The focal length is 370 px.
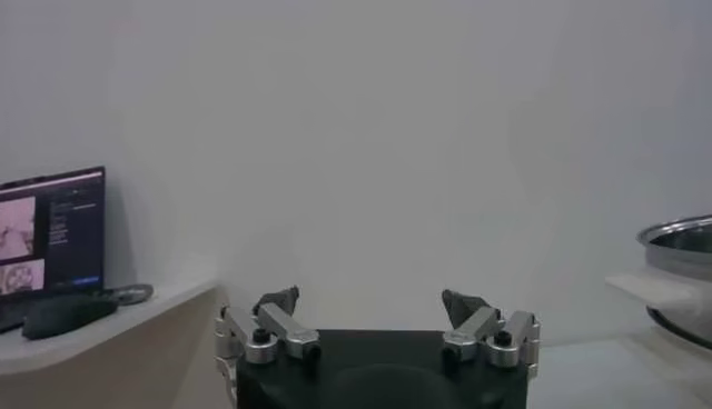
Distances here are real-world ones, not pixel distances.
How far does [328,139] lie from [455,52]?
269mm

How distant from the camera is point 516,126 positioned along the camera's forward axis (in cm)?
62.5

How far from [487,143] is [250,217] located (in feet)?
1.492

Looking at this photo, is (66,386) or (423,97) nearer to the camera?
(423,97)

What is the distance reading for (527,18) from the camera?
2.036 ft

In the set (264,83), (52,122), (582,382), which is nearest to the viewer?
(582,382)

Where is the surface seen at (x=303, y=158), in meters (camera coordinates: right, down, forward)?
(-0.098, -0.097, 0.684)

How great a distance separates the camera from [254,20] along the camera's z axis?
68.7 cm

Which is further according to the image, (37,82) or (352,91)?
(37,82)

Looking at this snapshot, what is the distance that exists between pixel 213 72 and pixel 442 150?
460mm

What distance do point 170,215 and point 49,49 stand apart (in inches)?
17.14

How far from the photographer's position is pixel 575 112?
613 mm

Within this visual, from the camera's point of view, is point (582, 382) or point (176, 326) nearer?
point (582, 382)

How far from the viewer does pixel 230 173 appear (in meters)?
0.708

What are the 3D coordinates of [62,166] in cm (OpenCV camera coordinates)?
(-62.0, -9.4, 76.9)

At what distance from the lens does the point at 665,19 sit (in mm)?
597

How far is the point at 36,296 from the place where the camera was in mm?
701

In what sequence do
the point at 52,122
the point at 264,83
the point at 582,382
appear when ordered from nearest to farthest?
the point at 582,382, the point at 264,83, the point at 52,122

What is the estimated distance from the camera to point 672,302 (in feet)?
0.904

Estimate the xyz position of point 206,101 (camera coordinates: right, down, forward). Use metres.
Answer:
(-0.291, -0.211, 0.710)

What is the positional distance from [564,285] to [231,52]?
0.737 meters

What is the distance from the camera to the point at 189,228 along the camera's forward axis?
0.729m

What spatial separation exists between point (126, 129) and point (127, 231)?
0.209 m
